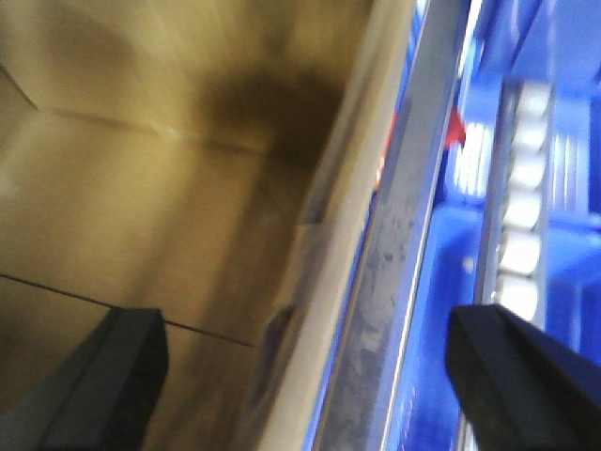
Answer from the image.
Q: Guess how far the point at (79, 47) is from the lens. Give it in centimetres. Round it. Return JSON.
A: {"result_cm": 32}
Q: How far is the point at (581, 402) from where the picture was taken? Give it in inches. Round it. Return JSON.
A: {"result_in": 3}
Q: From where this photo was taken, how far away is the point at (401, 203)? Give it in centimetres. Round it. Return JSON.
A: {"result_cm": 33}
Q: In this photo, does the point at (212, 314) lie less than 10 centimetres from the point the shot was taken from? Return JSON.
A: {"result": false}
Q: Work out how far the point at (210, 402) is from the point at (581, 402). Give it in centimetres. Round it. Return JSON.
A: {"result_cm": 25}
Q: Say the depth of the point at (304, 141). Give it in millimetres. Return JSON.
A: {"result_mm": 344}
